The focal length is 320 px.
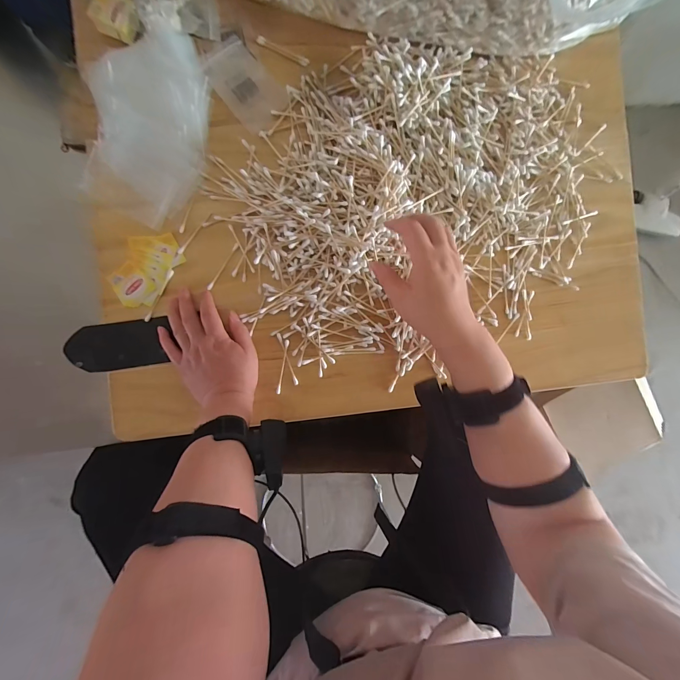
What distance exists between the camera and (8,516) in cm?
92.4

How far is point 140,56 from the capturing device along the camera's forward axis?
15.24 inches

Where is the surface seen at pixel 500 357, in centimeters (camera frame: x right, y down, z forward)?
(16.3, 1.8, 32.7)

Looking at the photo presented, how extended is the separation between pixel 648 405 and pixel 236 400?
1191 mm

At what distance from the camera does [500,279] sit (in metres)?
0.47

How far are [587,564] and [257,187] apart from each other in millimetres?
502

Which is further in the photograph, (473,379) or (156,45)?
(156,45)

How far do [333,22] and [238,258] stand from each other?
13.48 inches

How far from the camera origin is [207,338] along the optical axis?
39.5 cm

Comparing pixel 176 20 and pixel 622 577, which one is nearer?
pixel 622 577

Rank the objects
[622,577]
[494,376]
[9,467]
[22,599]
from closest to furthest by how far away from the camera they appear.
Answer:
[622,577] → [494,376] → [9,467] → [22,599]

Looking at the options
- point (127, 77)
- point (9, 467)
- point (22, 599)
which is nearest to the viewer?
point (127, 77)

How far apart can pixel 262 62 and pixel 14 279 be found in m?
0.56

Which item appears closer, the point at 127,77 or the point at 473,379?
the point at 473,379

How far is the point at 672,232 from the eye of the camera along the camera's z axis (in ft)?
3.35

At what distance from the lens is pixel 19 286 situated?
0.60 meters

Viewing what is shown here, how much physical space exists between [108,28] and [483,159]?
50.7cm

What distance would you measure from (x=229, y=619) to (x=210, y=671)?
23mm

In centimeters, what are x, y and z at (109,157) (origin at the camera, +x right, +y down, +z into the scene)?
(-28.3, -22.4, 39.5)

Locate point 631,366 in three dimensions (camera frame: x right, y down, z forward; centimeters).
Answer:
(45.0, 4.1, 49.6)

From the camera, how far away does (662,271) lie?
1055 millimetres

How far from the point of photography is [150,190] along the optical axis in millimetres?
412

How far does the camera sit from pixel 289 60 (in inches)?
17.22
